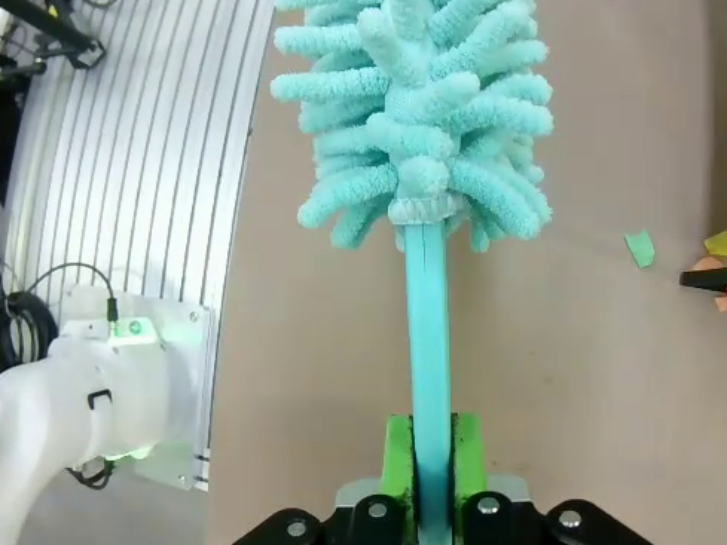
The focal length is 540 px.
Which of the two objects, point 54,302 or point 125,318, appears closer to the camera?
point 125,318

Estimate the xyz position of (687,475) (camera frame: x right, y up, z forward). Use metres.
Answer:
(0.284, -0.180, 0.387)

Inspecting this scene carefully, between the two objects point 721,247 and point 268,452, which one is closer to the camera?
point 721,247

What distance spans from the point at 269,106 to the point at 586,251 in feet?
1.015

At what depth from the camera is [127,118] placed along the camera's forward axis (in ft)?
2.214

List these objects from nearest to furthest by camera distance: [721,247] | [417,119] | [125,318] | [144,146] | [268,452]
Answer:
1. [417,119]
2. [721,247]
3. [268,452]
4. [125,318]
5. [144,146]

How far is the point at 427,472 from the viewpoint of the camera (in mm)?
123

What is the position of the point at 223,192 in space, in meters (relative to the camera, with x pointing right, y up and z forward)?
(-0.172, 0.099, 0.639)

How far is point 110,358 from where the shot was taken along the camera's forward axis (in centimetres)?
53.2

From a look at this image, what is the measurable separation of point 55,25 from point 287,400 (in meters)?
0.500

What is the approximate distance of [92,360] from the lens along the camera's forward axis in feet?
1.687

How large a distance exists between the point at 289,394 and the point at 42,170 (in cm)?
55.6

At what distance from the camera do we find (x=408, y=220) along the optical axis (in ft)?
0.373

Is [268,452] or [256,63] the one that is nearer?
[268,452]

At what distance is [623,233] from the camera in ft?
1.338

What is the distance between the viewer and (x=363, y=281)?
0.455m

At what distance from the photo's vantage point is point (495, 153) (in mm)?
116

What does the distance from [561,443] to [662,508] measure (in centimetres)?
12.0

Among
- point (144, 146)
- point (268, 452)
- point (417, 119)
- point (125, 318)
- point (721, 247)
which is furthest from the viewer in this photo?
point (144, 146)

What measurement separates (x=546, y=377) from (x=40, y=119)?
0.794 m

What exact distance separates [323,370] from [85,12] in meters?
0.692

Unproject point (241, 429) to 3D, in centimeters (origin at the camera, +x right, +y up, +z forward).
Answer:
(-11.5, -14.6, 47.7)

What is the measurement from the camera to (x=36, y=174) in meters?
0.711
